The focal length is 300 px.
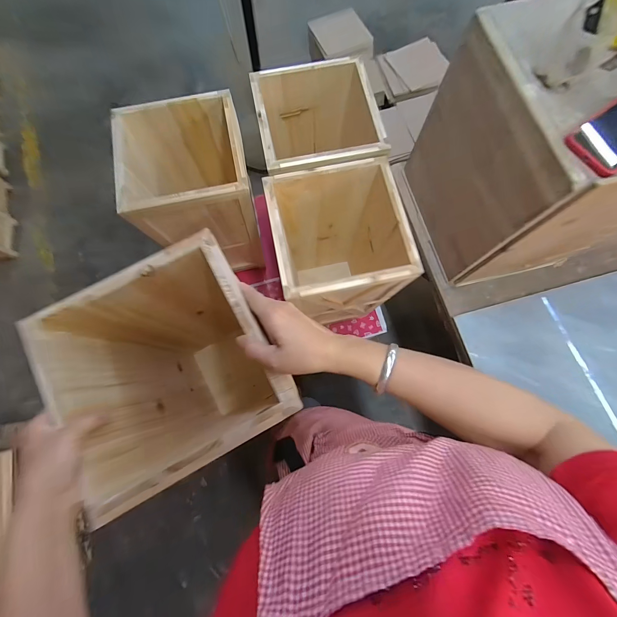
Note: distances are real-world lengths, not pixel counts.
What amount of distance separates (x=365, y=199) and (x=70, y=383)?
0.635m

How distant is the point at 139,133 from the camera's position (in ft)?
2.155

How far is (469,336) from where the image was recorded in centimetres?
67.3

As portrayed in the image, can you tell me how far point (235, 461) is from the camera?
1.236m

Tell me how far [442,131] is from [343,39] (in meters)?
0.730

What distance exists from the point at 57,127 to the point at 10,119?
0.225 metres

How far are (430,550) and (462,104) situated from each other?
2.169 feet

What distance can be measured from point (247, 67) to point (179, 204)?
95.9cm

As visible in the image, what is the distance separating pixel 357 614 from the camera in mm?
157

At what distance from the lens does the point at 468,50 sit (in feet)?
1.613

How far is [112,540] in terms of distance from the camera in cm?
112.5

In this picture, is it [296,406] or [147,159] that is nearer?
[296,406]

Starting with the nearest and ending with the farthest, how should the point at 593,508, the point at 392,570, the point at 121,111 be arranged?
the point at 392,570 < the point at 593,508 < the point at 121,111

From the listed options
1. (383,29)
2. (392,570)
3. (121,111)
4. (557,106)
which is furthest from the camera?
(383,29)

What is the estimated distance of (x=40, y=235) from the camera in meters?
1.500

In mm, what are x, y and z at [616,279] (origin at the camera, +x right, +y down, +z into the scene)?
(719, -67, 694)

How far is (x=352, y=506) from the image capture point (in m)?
0.213

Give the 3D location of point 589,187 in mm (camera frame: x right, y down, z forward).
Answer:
(363, -156, 383)

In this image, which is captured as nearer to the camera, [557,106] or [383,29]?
[557,106]

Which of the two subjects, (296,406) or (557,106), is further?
(557,106)

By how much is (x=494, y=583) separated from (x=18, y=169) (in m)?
2.424

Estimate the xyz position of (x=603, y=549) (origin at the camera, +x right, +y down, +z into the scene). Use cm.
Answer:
(16.7, 13.6, 16.8)

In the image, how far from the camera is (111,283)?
0.379 metres
